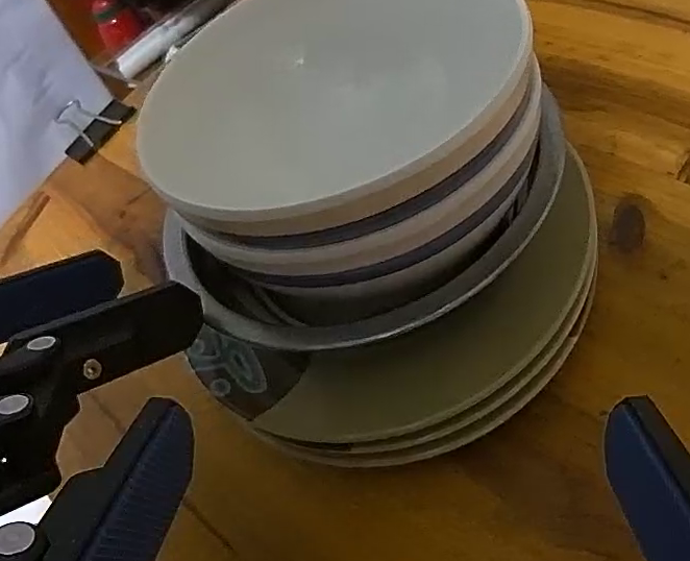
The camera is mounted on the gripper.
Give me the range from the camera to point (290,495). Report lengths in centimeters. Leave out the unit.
20.7
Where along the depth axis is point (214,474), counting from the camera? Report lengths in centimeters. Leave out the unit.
22.1
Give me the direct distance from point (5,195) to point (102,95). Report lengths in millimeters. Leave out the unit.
277
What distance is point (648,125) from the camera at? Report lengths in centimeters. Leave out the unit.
23.7
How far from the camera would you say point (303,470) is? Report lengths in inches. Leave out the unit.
8.3
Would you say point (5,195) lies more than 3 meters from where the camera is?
No.
